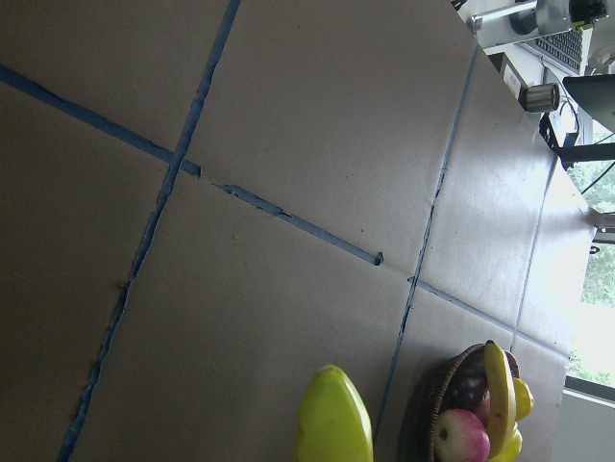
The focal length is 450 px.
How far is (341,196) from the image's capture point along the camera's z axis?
520mm

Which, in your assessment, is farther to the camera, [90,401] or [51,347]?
[90,401]

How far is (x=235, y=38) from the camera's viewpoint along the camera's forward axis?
407 mm

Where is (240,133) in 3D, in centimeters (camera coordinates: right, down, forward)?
(-6.3, -9.4, 41.9)

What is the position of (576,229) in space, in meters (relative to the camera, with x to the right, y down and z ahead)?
(0.677, -0.010, 1.127)

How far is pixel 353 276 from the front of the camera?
544 mm

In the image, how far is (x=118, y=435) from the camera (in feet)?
1.175

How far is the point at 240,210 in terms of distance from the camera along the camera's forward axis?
0.424 metres

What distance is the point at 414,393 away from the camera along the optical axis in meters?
0.657

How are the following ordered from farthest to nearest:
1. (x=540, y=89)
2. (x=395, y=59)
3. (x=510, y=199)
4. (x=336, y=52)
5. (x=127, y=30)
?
(x=540, y=89)
(x=510, y=199)
(x=395, y=59)
(x=336, y=52)
(x=127, y=30)

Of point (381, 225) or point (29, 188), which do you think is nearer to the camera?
point (29, 188)

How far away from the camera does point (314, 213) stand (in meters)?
0.492

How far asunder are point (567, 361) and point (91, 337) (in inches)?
47.21

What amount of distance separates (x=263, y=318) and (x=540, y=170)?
75.4 cm

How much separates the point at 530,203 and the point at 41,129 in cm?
88.2

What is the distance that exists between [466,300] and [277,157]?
46.1 cm

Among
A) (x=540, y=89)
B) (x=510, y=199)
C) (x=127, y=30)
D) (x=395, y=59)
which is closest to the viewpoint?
(x=127, y=30)

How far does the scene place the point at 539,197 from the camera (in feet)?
3.102

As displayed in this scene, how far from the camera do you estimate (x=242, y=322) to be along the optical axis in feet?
1.427

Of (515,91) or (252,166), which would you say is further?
(515,91)

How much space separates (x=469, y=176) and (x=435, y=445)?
1.351ft

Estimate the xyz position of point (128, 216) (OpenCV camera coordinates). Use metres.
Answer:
(-0.141, -0.014, 0.352)

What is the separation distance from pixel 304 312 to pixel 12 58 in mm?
342
